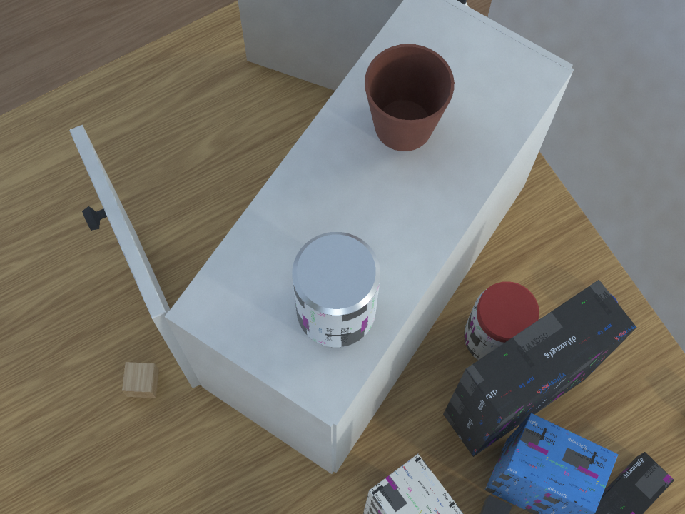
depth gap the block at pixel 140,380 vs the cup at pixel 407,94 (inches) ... 6.9
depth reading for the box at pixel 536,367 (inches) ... 39.6
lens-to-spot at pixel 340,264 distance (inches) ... 33.6
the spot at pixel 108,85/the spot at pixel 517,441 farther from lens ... spot at pixel 108,85
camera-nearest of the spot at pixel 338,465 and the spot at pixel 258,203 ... spot at pixel 258,203
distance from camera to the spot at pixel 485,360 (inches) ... 39.7
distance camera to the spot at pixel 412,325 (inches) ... 40.7
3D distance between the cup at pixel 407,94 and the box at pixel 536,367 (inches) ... 11.8
